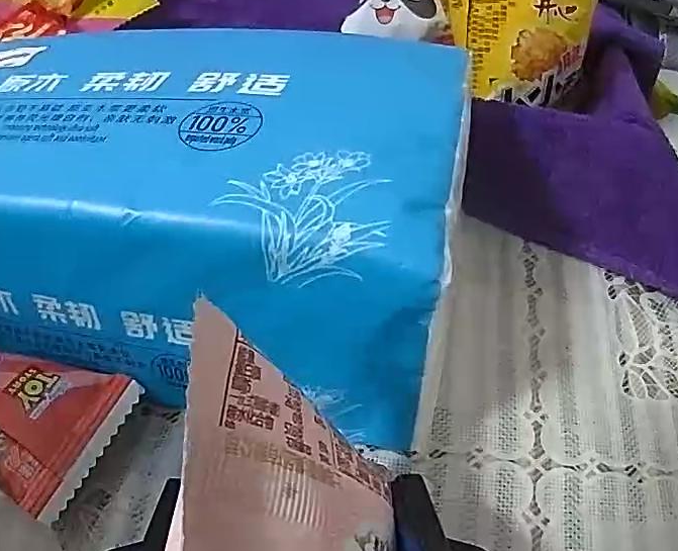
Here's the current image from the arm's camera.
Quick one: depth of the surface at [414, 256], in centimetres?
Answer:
10 cm
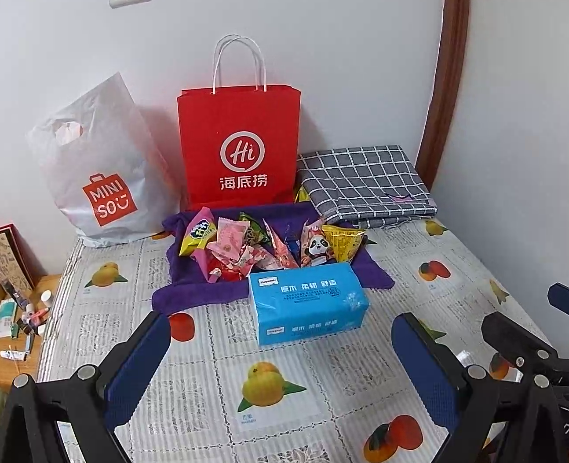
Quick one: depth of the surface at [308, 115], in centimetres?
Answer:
61 cm
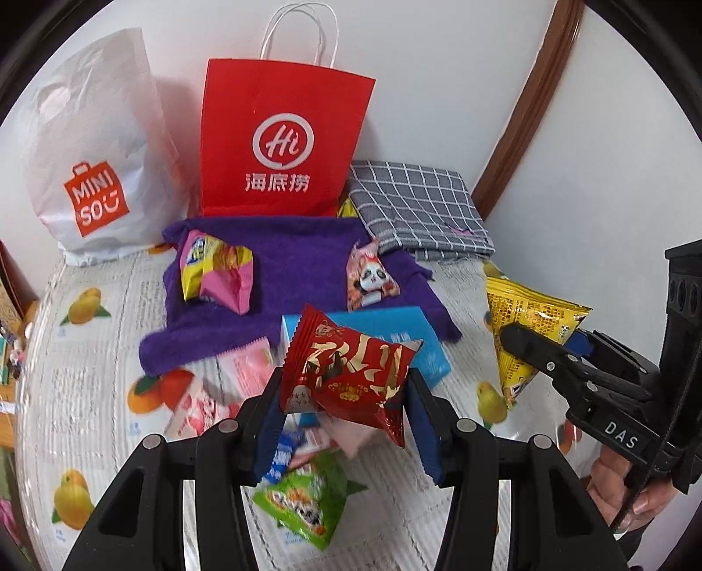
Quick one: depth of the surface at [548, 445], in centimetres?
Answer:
6 cm
